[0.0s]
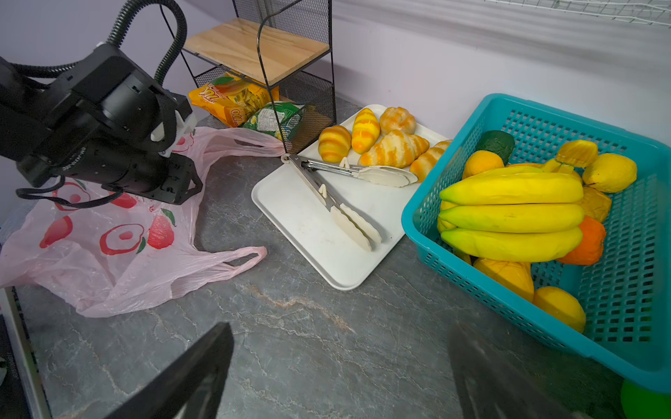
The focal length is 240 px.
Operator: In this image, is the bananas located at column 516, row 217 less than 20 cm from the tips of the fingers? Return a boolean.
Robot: False
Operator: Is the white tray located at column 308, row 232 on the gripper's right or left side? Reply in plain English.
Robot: In the photo, the white tray located at column 308, row 232 is found to the left of the gripper.
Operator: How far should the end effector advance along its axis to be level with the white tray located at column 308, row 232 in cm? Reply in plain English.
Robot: To be level with the white tray located at column 308, row 232, the gripper must still advance 27.7 cm.
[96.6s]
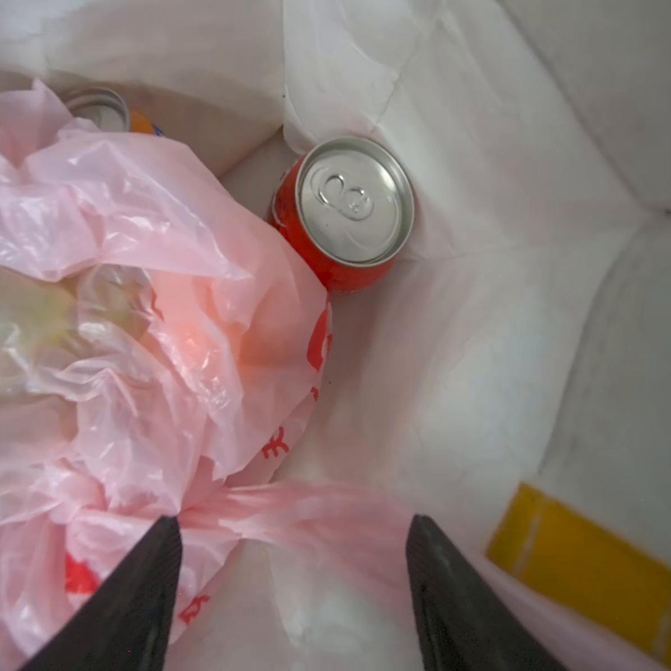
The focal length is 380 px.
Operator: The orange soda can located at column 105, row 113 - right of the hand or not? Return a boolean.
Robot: False
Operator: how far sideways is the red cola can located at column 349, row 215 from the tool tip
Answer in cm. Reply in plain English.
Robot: The lateral move that lines the hand up with the red cola can located at column 349, row 215 is 2.7 cm to the right.
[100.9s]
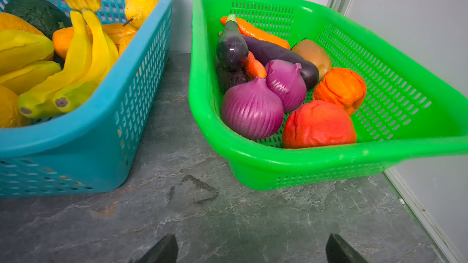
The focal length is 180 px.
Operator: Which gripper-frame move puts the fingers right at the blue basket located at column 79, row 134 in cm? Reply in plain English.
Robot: The three-part move needed to put the fingertips on the blue basket located at column 79, row 134 is 8.1 cm to the left, 5.3 cm up and 1.6 cm forward.
